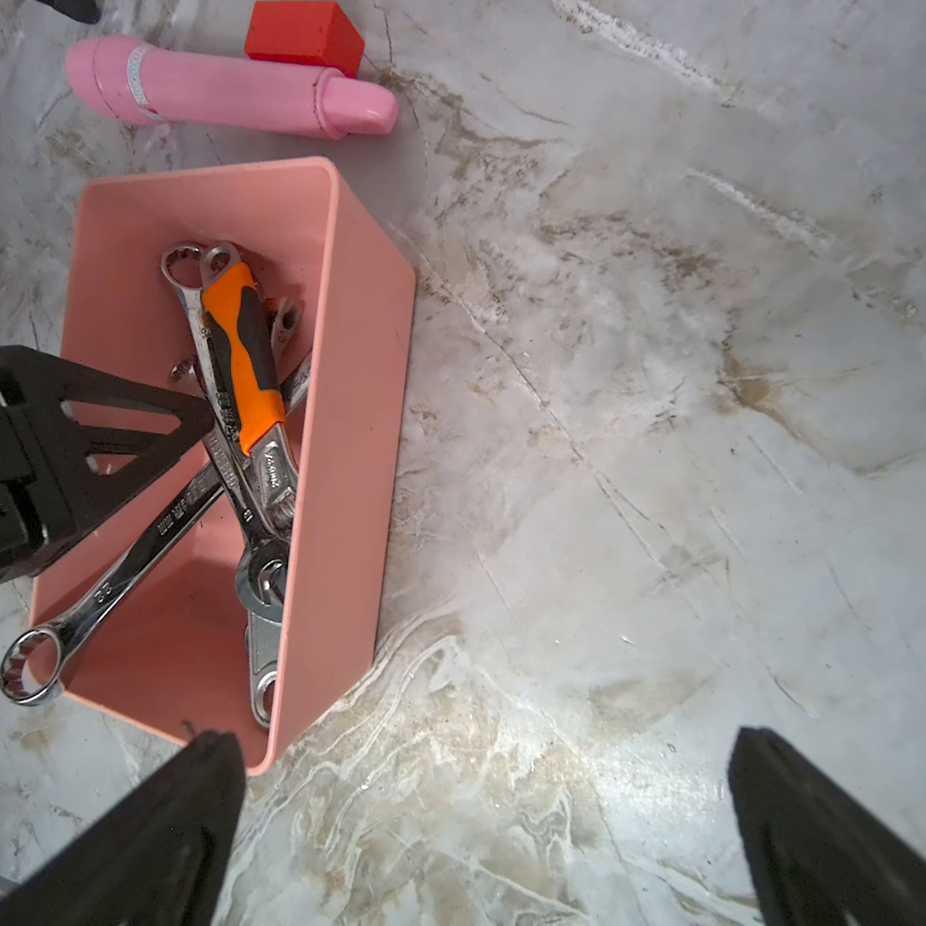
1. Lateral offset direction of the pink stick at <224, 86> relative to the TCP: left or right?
left
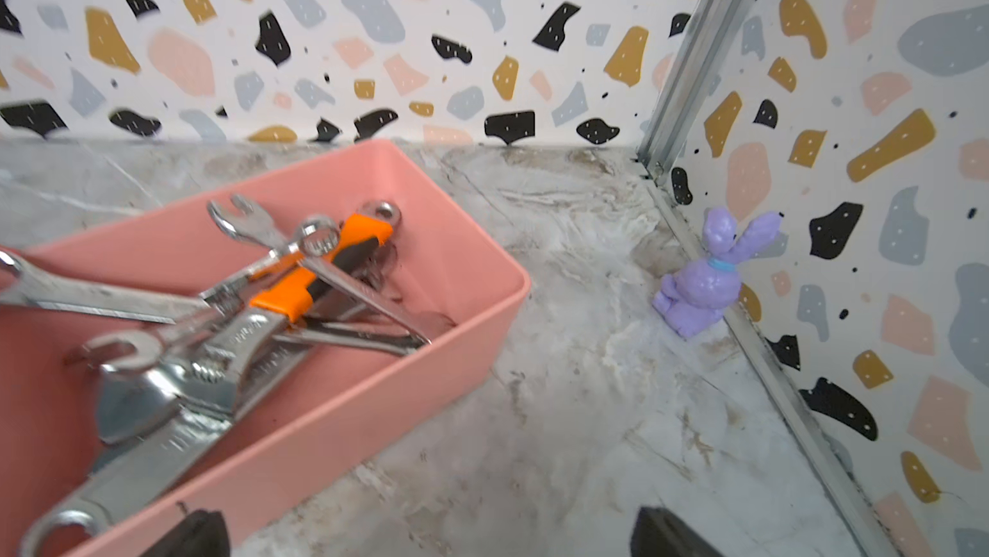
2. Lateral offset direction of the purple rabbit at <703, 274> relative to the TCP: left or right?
right
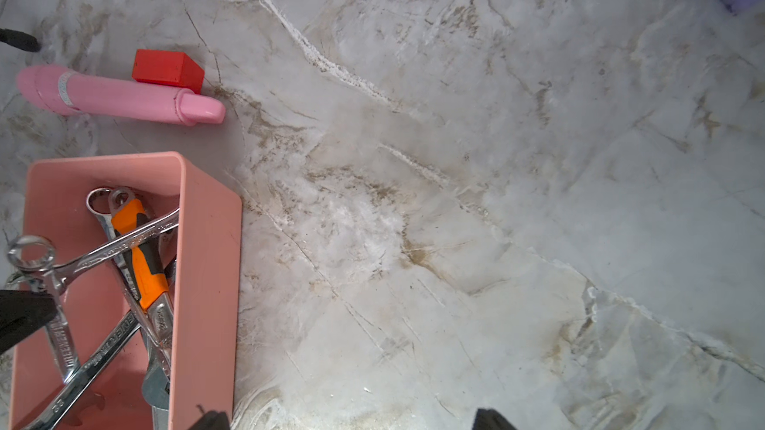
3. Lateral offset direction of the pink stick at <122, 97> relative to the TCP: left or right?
left
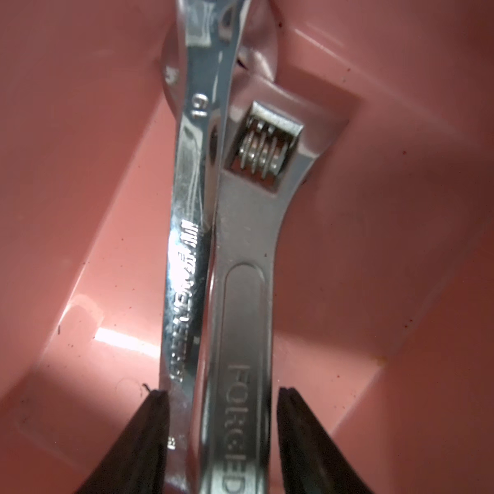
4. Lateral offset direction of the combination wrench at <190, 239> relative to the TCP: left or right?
left
